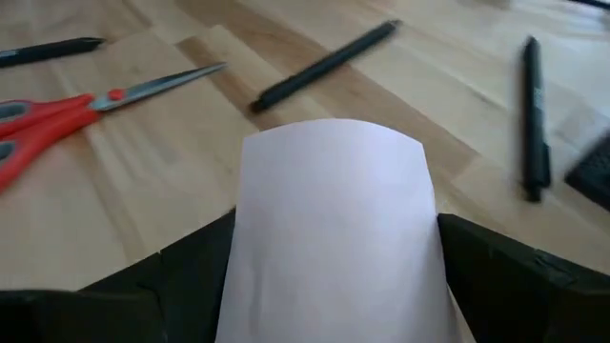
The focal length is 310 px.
The camera is separated from point (39, 179) by 0.185 m.
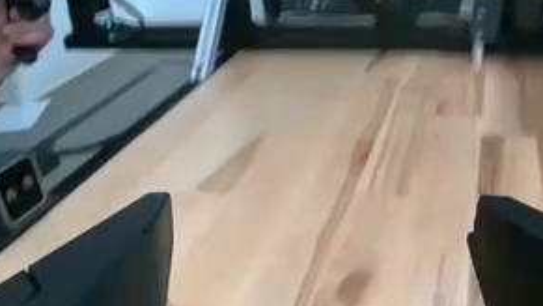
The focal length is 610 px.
The camera is separated from point (523, 60) by 0.685 m.
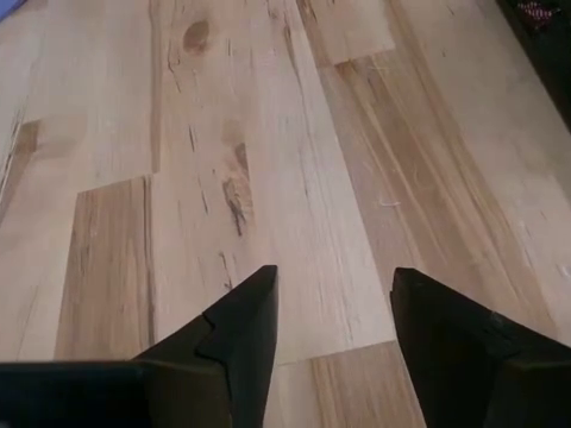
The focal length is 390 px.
The camera is separated from point (63, 56) by 0.264 m.
